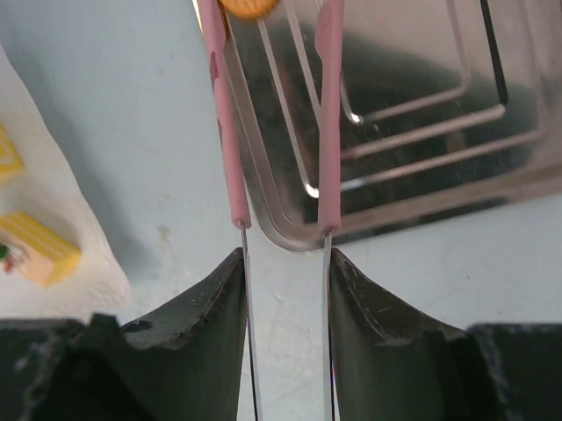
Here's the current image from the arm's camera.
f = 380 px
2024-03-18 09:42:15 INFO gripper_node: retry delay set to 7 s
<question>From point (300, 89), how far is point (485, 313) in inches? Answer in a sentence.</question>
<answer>Point (485, 313) lies at a distance from point (300, 89) of about 9 in.</answer>
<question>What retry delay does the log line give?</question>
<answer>The log gives a retry delay of 7 s.</answer>
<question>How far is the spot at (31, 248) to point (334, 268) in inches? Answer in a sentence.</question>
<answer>The distance from the spot at (31, 248) to point (334, 268) is 11 in.</answer>
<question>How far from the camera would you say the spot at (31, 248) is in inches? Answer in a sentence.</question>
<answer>The z-distance from the camera to the spot at (31, 248) is 12 in.</answer>
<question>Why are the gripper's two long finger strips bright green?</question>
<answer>They're pink, not green.</answer>
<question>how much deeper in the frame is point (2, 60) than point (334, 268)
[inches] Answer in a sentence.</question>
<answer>Subtracting the depth of point (334, 268) from that of point (2, 60) gives 7 in.</answer>
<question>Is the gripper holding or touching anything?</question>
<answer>Possibly the round orange item near its fingertips.</answer>
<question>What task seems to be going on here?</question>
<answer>Possibly moving a round orange item at the tray.</answer>
